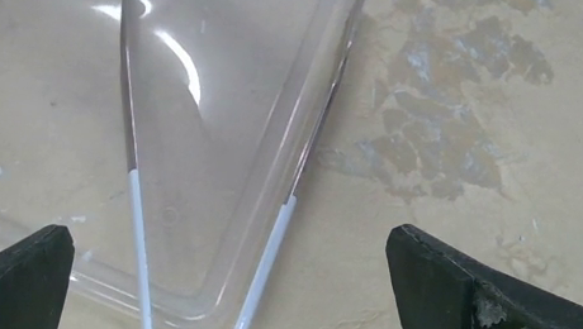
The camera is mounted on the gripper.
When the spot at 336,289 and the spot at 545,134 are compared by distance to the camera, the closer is the spot at 336,289.
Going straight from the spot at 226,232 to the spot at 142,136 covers 0.075 metres.
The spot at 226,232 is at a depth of 0.307 metres.
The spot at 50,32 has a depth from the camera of 0.323 metres.
